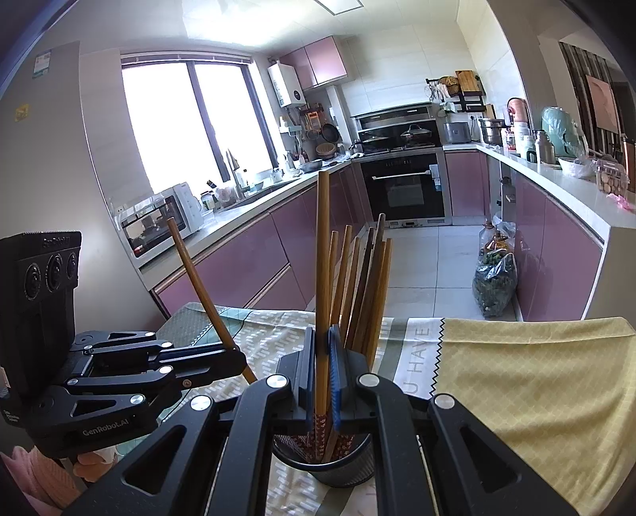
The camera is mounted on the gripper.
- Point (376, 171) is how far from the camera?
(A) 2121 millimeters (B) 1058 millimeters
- A
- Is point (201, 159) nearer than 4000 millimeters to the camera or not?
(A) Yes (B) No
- A
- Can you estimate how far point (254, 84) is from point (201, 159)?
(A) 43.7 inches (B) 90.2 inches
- A
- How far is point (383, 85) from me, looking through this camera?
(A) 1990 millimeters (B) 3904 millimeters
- A
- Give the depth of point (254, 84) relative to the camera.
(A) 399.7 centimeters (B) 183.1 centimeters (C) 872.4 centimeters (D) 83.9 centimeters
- B
